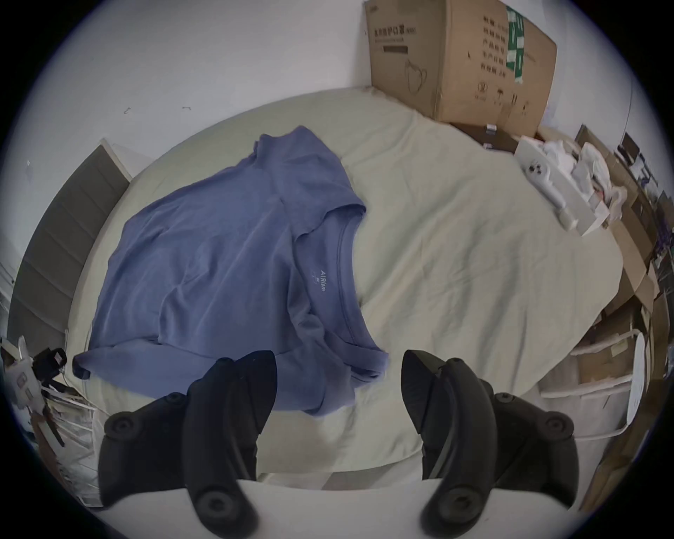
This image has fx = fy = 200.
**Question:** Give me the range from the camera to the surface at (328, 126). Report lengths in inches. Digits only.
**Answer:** 16.2

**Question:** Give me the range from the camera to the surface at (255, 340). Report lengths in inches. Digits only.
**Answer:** 7.2

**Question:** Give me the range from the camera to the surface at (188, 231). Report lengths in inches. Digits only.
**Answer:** 11.3

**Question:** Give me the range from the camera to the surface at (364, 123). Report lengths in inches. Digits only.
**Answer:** 16.0

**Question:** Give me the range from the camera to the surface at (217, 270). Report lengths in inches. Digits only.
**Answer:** 9.0

